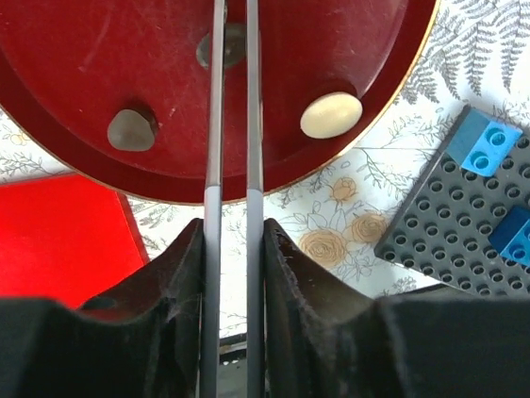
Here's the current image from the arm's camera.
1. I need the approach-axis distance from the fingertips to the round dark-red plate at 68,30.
Approx. 17.2 cm.
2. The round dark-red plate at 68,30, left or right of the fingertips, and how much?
It comes to 11.4 cm to the left.
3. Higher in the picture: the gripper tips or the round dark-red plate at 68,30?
In the picture, the round dark-red plate at 68,30 appears higher than the gripper tips.
